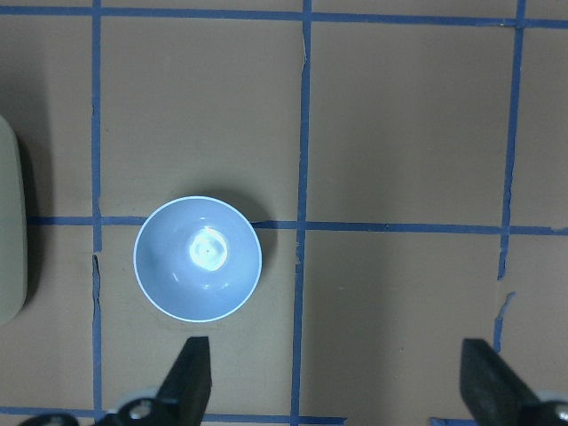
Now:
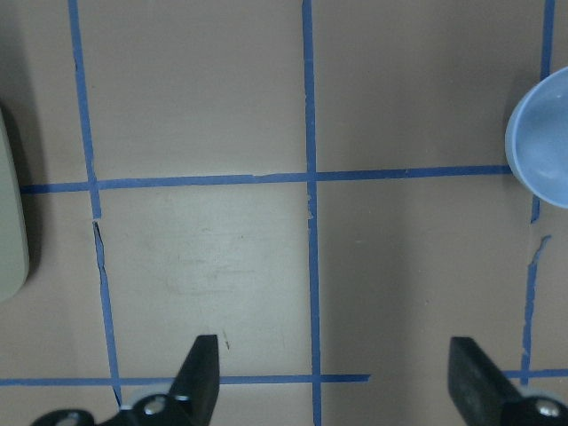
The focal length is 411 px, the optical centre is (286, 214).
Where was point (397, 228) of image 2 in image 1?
[377, 278]
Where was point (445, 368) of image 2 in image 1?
[417, 415]
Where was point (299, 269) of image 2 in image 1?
[284, 311]
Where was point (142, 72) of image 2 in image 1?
[153, 121]
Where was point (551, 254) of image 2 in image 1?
[516, 310]
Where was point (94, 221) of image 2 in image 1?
[94, 254]
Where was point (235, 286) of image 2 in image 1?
[223, 324]
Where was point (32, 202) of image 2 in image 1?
[36, 233]
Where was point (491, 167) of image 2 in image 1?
[463, 226]
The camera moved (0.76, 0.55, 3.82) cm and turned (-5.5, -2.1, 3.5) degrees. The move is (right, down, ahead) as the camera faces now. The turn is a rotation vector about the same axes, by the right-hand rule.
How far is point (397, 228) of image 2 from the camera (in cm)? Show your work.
Match in image 1: (377, 278)
Lens distortion: small
Without the rotation = (377, 278) rotated by (5.5, 2.1, -3.5) degrees = (395, 232)
Shift in y = 232 - 228 = 4 px, too small to triangulate
Estimated depth ≈ 45.7 cm
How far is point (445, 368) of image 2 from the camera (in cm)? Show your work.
Match in image 1: (417, 415)
Lens distortion: small
Without the rotation = (417, 415) rotated by (5.5, 2.1, -3.5) degrees = (439, 362)
Shift in x = 439 - 445 = -6 px, too small to triangulate
Estimated depth ≈ 48.3 cm
